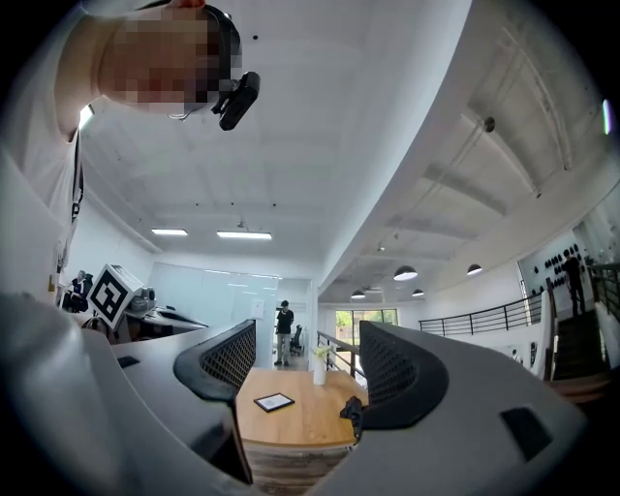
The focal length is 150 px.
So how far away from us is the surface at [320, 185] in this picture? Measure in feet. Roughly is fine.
9
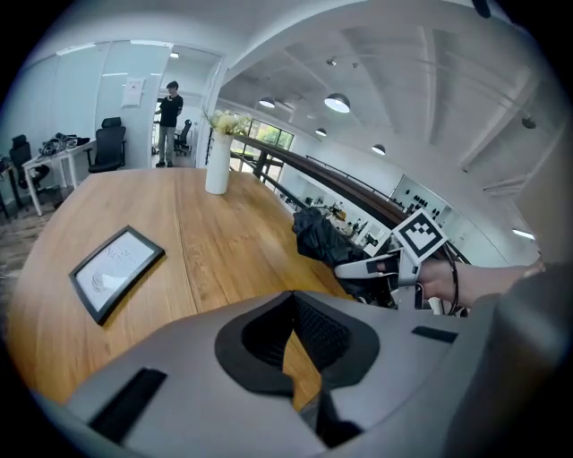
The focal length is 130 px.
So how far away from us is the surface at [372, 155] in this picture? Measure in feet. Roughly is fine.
16
